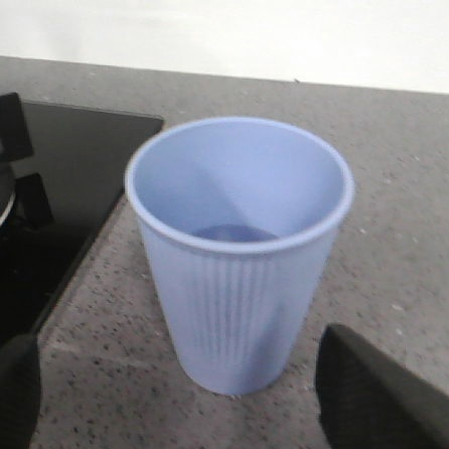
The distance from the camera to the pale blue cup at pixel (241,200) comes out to 0.233 m.
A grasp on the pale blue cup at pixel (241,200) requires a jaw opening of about 0.075 m.
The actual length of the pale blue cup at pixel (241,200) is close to 0.107 m.
